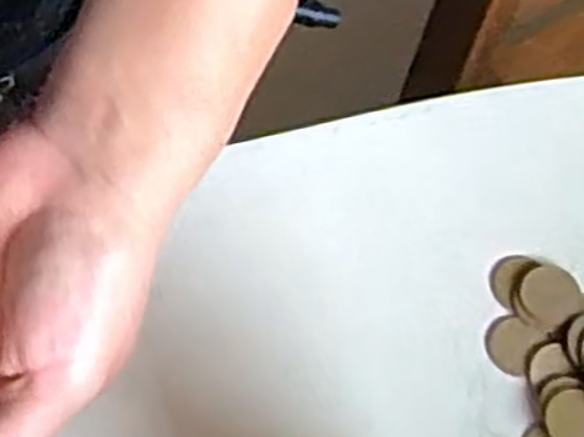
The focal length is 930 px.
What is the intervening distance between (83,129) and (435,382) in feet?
0.504

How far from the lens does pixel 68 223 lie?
234 mm

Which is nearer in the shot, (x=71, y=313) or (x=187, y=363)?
(x=71, y=313)

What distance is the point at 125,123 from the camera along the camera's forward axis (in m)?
0.242

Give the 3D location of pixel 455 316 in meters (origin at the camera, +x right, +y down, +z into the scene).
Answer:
(0.055, 0.034, 0.334)

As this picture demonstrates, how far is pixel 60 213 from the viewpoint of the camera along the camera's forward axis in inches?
9.28

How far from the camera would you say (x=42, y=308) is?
0.757 ft

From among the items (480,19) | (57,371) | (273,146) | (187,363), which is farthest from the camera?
(480,19)

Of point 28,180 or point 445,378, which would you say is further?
point 445,378

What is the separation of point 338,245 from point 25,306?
0.136 meters

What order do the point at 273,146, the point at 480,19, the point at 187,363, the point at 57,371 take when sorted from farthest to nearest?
the point at 480,19 → the point at 273,146 → the point at 187,363 → the point at 57,371

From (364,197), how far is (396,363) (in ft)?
0.200

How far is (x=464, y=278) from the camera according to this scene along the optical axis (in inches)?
13.31

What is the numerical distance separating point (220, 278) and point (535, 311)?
0.107 metres

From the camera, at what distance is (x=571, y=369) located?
0.324 metres

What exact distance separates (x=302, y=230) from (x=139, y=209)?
107 millimetres

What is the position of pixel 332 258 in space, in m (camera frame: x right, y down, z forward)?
(0.014, 0.014, 0.336)

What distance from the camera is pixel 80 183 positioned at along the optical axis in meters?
0.238

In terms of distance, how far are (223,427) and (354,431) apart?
0.043 meters

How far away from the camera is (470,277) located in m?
0.338

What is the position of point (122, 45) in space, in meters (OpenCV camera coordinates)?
(-0.045, -0.046, 0.243)

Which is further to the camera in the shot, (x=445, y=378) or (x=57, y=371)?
(x=445, y=378)

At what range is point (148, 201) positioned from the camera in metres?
0.241
